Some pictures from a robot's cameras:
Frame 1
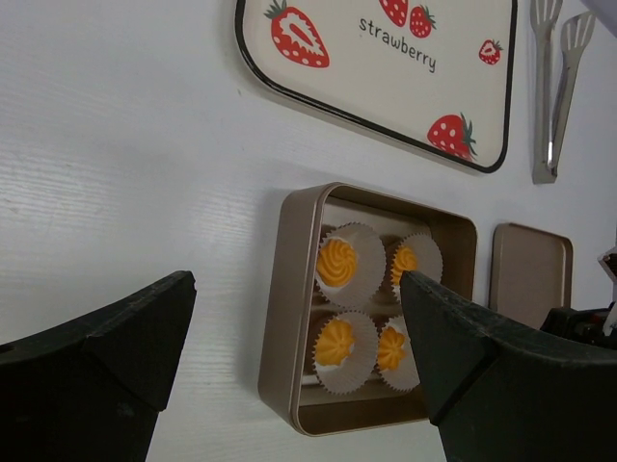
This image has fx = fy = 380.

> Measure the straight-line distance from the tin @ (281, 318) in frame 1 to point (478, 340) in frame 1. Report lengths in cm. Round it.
21
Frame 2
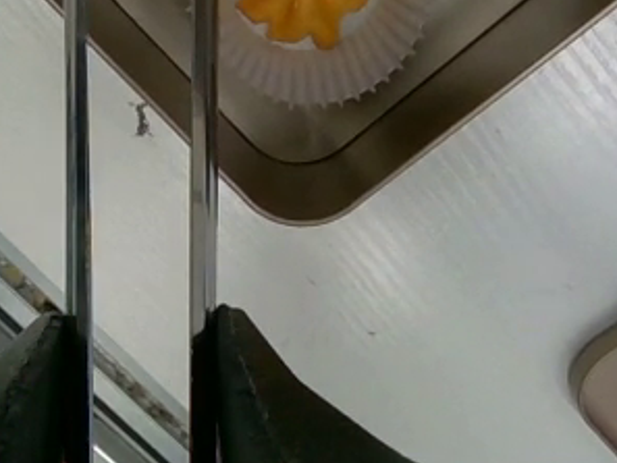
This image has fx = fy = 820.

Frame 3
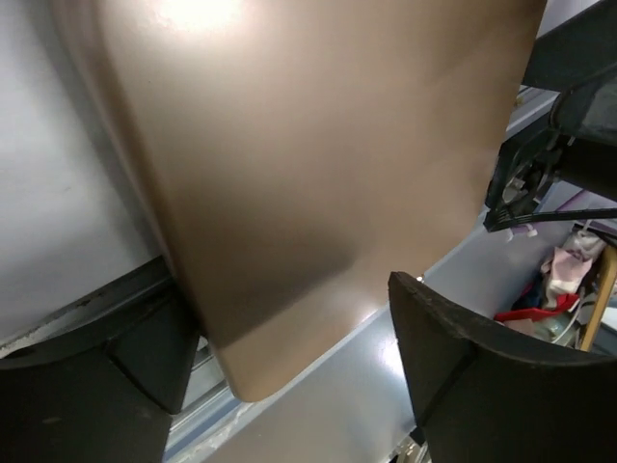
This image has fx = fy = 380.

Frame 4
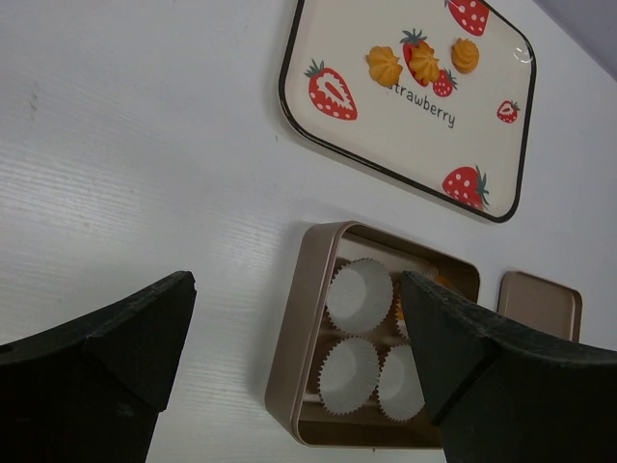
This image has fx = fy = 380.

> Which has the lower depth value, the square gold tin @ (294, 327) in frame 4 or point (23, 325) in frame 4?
point (23, 325) in frame 4
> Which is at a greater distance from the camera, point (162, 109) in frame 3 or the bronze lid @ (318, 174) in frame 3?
bronze lid @ (318, 174) in frame 3
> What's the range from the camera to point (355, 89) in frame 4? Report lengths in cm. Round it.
38
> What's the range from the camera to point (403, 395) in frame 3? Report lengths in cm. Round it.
41
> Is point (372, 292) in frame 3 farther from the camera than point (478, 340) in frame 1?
Yes
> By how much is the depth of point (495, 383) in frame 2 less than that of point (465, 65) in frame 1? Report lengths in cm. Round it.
12
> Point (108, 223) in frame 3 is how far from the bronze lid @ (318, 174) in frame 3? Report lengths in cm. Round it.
6
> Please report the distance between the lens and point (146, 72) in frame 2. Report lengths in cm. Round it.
24
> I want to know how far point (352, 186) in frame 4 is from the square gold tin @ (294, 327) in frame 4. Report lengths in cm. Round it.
15
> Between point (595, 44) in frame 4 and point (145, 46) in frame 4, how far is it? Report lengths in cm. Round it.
69
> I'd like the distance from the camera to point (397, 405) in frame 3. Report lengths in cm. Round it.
41
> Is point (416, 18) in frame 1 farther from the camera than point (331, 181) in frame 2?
Yes
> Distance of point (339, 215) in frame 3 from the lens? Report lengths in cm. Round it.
14
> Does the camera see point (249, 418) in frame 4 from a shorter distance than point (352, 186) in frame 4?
Yes
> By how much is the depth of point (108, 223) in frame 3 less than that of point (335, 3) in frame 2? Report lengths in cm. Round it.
15
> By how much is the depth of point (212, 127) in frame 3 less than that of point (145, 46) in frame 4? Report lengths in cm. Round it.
20
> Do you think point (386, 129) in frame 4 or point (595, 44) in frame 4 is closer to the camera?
point (386, 129) in frame 4
